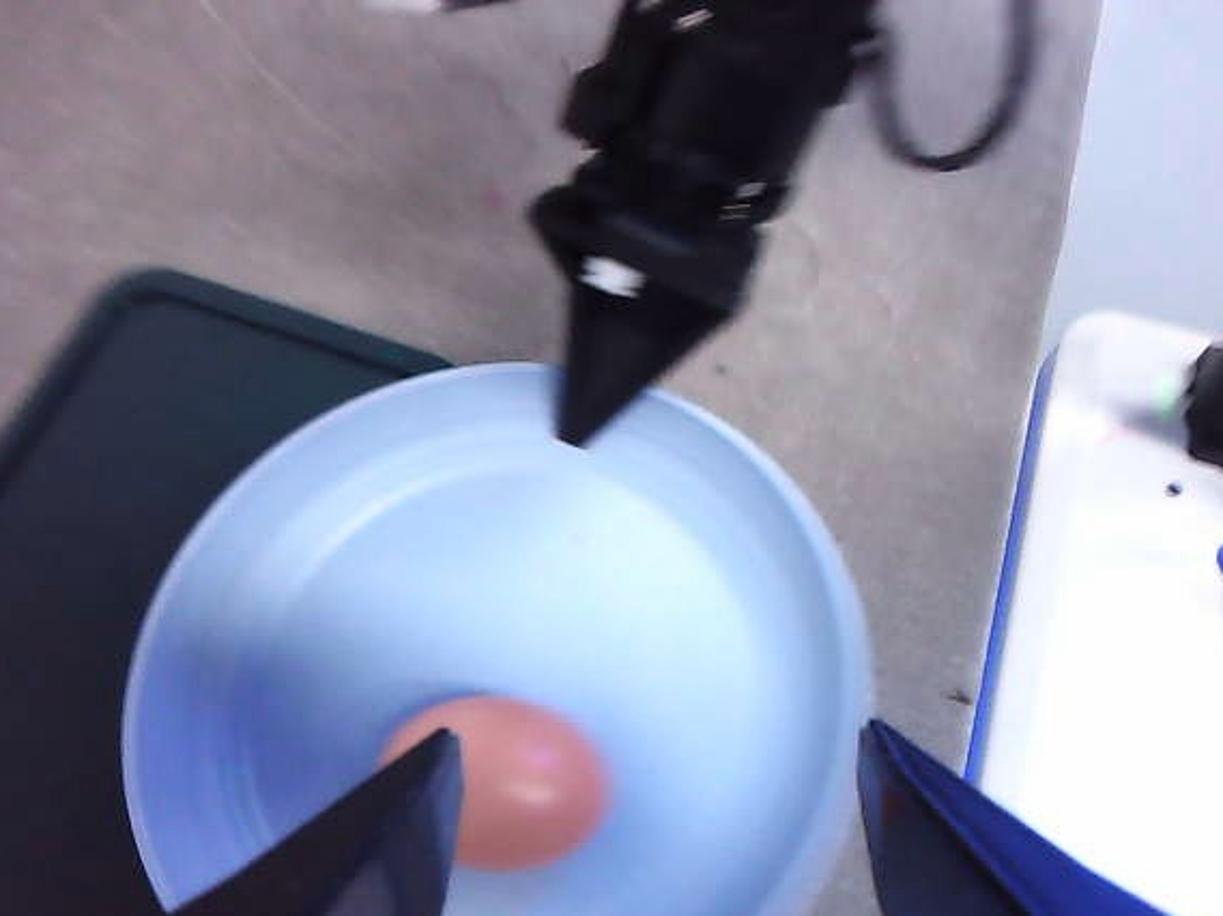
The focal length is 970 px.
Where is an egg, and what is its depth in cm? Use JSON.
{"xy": [506, 779], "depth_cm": 25.9}
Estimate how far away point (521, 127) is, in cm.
47.5
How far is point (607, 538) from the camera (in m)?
0.303
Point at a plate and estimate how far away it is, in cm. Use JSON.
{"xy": [671, 583], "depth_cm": 30.0}
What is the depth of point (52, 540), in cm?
35.9
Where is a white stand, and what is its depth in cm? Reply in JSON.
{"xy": [1163, 712], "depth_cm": 36.0}
